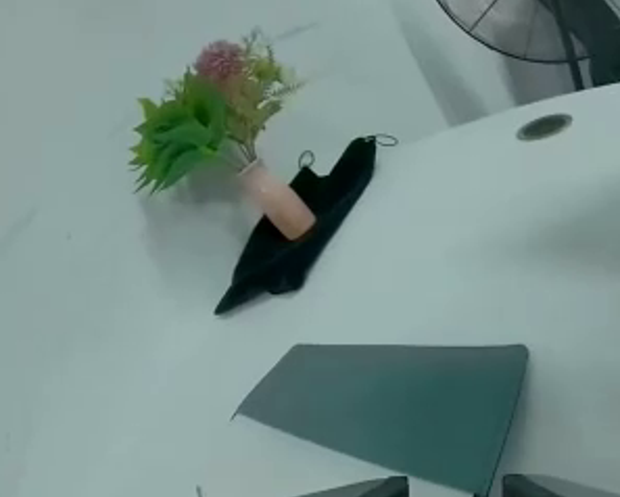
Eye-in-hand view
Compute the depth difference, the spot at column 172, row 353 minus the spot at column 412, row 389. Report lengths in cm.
34
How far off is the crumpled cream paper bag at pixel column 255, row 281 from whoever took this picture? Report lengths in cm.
No crumpled cream paper bag in view
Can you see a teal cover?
Yes
